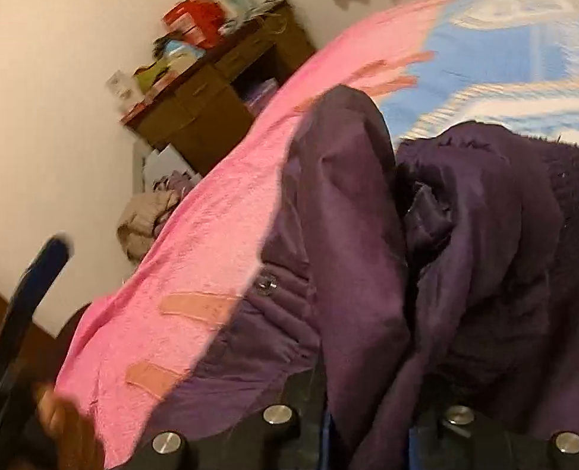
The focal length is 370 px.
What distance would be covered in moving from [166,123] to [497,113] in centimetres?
164.6

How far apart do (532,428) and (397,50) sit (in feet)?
2.616

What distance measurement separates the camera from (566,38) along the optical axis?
0.425 m

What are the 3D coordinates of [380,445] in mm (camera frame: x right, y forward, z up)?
(21, 79, -53)

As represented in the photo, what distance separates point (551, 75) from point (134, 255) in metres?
1.895

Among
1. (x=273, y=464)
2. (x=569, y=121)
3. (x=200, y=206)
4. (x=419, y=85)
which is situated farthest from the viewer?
(x=200, y=206)

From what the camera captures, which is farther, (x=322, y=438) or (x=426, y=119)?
(x=426, y=119)

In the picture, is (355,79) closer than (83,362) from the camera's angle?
No

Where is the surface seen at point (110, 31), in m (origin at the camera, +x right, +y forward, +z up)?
(-1.093, 1.716, 1.156)

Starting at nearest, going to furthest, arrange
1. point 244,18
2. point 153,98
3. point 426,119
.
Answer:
point 426,119 → point 153,98 → point 244,18

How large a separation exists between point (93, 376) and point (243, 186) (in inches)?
16.68

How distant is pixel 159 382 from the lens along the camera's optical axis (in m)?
0.424

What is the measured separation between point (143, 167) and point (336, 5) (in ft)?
4.721

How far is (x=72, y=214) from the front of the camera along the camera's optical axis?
1.665 meters

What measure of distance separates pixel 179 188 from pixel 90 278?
668mm

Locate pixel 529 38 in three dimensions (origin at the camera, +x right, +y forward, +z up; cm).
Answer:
(40.5, 48.5, 36.4)

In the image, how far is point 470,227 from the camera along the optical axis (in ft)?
0.310

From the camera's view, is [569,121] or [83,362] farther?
[83,362]

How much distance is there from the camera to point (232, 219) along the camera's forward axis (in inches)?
22.78

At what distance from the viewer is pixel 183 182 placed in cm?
187.5

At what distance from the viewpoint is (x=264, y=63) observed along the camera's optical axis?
6.670 ft

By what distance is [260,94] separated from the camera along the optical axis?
1.945 metres

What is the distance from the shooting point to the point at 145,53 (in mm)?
1899
